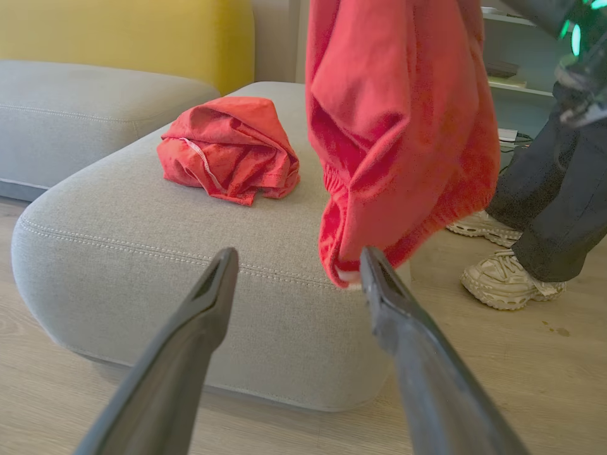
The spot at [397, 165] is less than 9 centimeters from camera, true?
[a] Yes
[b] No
b
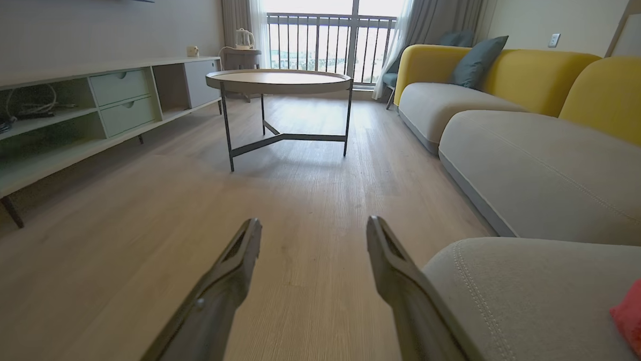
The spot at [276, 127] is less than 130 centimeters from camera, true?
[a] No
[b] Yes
a
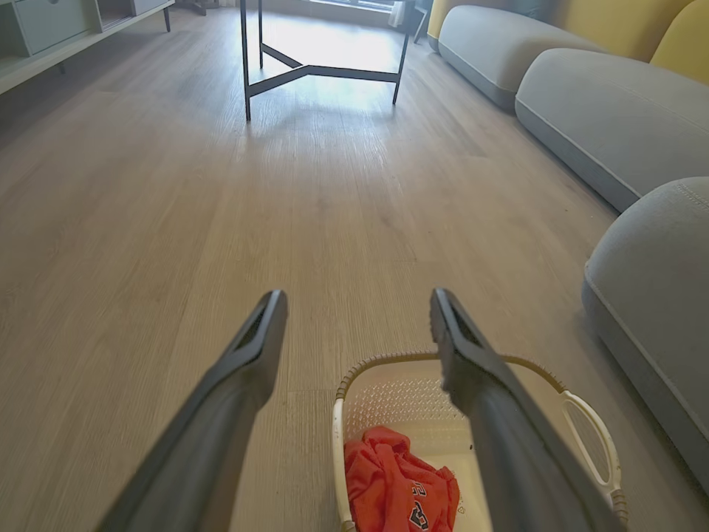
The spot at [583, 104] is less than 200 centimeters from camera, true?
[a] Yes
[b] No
a
